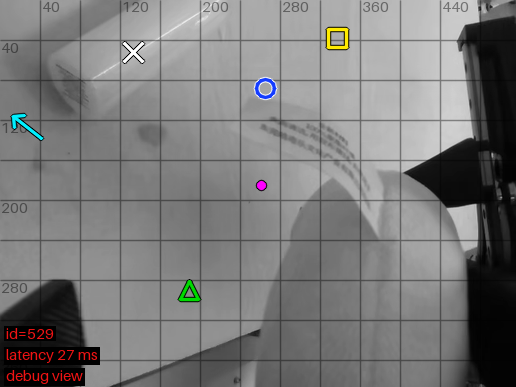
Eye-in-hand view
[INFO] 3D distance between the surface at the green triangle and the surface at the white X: 0.188 m
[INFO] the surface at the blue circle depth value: 0.465 m
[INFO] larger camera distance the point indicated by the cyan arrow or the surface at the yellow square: the surface at the yellow square
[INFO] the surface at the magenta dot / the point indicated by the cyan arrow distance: 0.215 m
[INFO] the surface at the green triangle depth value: 0.400 m
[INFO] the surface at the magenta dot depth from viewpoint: 0.457 m
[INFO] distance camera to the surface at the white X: 0.326 m
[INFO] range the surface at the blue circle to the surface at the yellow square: 0.128 m
